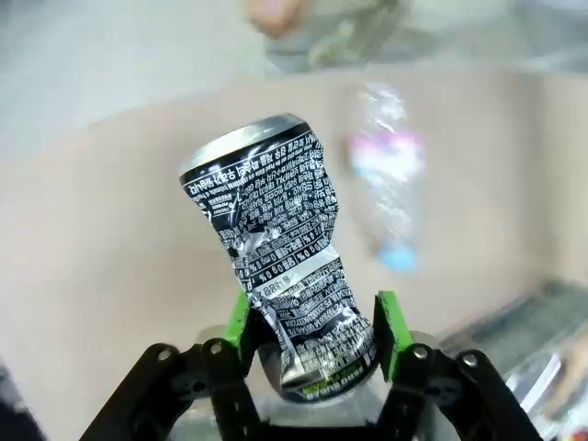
When the surface at (320,373) and the surface at (34,231) are compared by distance to the camera, the closer is the surface at (320,373).
The depth of the crumpled dark can located at (280,266) is one hundred twenty-two millimetres.
The range from the camera to the surface at (421,291) is three hundred thirty-two millimetres.
In camera coordinates, the surface at (98,153) has a depth of two hundred sixty-one millimetres.
The photo places the surface at (160,289) at a depth of two hundred eighty-six millimetres.
Along the camera's viewing axis, the surface at (534,243) is three hundred fifty-seven millimetres out.
Relative to the camera, the surface at (572,148) sits at a depth of three hundred fifty-eight millimetres.
